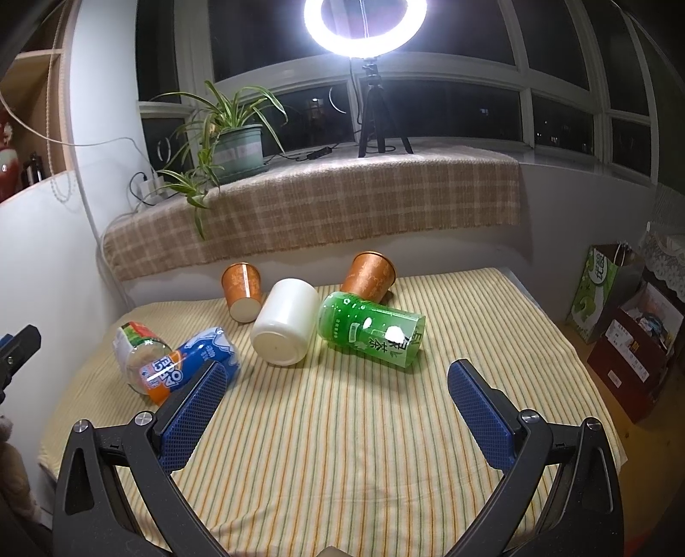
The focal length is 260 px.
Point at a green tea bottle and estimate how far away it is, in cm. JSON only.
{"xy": [386, 333], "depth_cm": 26.5}
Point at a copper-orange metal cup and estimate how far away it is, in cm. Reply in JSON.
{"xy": [372, 273], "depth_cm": 36.2}
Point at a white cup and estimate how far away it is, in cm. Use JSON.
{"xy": [284, 325], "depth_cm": 28.3}
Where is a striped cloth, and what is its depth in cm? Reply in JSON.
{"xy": [346, 451], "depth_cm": 20.9}
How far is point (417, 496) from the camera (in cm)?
15.8
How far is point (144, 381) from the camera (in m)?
0.224
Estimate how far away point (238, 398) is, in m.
0.275
